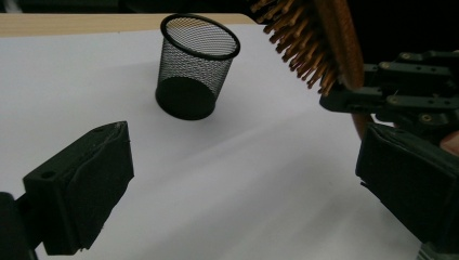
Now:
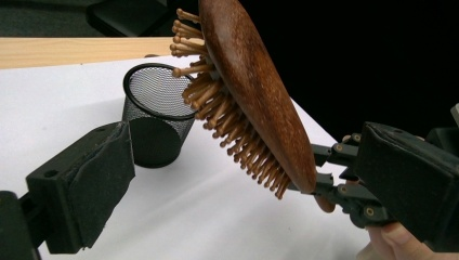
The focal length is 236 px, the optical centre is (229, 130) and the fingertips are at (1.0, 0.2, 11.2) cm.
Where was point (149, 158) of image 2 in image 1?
[186, 110]
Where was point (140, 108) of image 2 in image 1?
[179, 48]
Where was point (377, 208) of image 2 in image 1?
[434, 114]
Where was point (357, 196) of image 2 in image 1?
[410, 105]
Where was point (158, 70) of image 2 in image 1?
[192, 21]
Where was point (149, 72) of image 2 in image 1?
[184, 21]
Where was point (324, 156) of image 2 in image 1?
[369, 73]
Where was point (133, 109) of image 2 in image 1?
[172, 52]
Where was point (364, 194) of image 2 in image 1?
[417, 103]
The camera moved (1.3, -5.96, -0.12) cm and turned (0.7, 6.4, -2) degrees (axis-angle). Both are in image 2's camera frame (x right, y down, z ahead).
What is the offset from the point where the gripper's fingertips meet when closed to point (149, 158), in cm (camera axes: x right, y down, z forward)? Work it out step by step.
Same point in image 1: (186, 110)
Lens distortion: small
Without the rotation = (186, 110) rotated by (-0.7, -6.4, 2) degrees = (159, 110)
Parallax in y = 110 − 158 = -48 px
Pixels from centre = 110 − 130 = -20 px
Depth = (focal length × move down − pixels from centre × move ahead) ÷ parallax = (236 × (-5.96) − (-20) × (-0.12)) ÷ (-48) = (-1406.56 − 2.4) ÷ (-48) = -1408.96 ÷ (-48) = 29.4 cm
Right of the camera = (x − centre x) × depth ÷ focal length = (149 − 229) × 29.4 ÷ 236 = -10.0 cm
Down from the camera = (y − centre y) × depth ÷ focal length = (158 − 130) × 29.4 ÷ 236 = 3.5 cm
Offset = (right, down, depth) − fingertips = (-10.0, 3.5, 29.4) − (1.0, 0.2, 11.2) = (-11.0, 3.3, 18.2) cm
Would the fingertips close on that exact spot? no
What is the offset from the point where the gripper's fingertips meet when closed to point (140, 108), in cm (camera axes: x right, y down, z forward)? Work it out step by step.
Same point in image 1: (179, 48)
Lens distortion: small
Without the rotation = (179, 48) rotated by (-0.7, -6.4, 2) degrees = (154, 47)
Parallax in y = 47 − 108 = -61 px
Pixels from centre = 47 − 130 = -83 px
Depth = (focal length × move down − pixels from centre × move ahead) ÷ parallax = (236 × (-5.96) − (-83) × (-0.12)) ÷ (-61) = (-1406.56 − 9.96) ÷ (-61) = -1416.52 ÷ (-61) = 23.2 cm
Right of the camera = (x − centre x) × depth ÷ focal length = (140 − 229) × 23.2 ÷ 236 = -8.7 cm
Down from the camera = (y − centre y) × depth ÷ focal length = (108 − 130) × 23.2 ÷ 236 = -2.2 cm
Offset = (right, down, depth) − fingertips = (-8.7, -2.2, 23.2) − (1.0, 0.2, 11.2) = (-9.7, -2.4, 12.0) cm
Would the fingertips close on that exact spot? no
